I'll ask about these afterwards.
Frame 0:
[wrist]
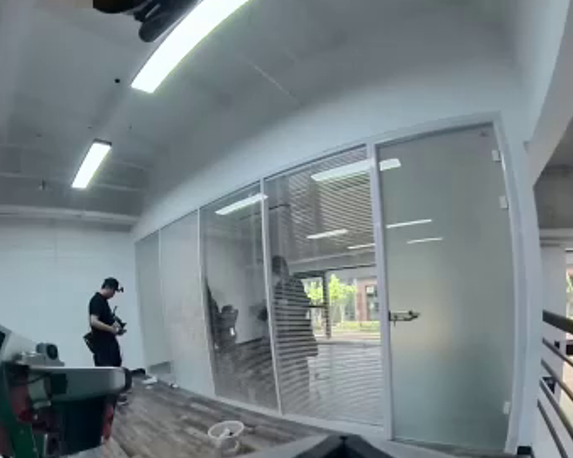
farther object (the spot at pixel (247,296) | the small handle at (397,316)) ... spot at pixel (247,296)
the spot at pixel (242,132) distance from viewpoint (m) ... 2.93
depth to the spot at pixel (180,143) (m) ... 3.80
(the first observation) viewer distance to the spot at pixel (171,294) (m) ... 3.55
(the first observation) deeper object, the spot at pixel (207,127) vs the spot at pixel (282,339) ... spot at pixel (207,127)
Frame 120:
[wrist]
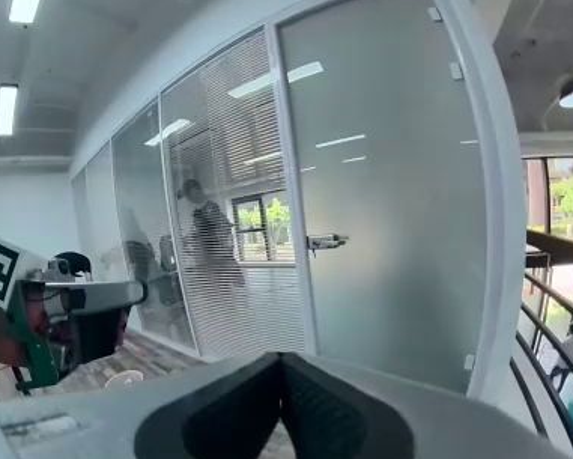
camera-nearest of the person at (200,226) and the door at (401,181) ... door
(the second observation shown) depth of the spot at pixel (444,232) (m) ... 0.85
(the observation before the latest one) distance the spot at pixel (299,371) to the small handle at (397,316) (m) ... 1.08
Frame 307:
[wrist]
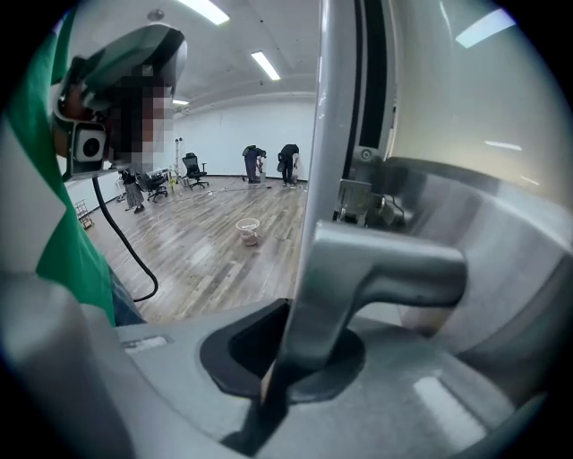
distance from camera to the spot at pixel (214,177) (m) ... 4.83
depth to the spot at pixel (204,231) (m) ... 1.80
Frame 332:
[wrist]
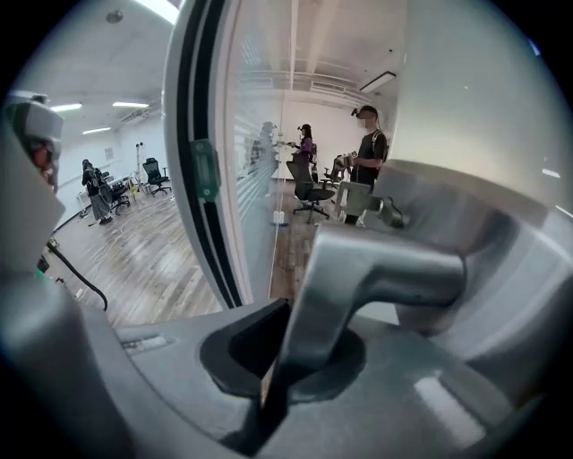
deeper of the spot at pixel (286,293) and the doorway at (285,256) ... doorway at (285,256)
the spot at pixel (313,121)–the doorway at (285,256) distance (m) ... 4.53
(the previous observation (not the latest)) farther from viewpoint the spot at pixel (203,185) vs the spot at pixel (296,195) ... spot at pixel (203,185)
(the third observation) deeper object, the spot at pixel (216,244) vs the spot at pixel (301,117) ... spot at pixel (301,117)
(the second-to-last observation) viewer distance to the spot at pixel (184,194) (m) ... 3.27
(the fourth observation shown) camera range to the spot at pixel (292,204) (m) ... 2.86
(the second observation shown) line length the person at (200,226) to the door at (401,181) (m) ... 1.24
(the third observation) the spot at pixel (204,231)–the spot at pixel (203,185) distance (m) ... 2.71
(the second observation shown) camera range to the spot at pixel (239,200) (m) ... 1.31
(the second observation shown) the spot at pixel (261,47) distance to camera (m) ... 1.11
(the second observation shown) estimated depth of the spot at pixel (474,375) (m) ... 0.79
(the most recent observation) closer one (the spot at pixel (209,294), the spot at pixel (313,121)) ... spot at pixel (209,294)
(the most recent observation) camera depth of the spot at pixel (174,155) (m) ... 0.13
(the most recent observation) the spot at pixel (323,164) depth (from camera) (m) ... 4.42
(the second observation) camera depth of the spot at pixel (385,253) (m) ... 0.98
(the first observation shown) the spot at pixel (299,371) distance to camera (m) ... 2.04
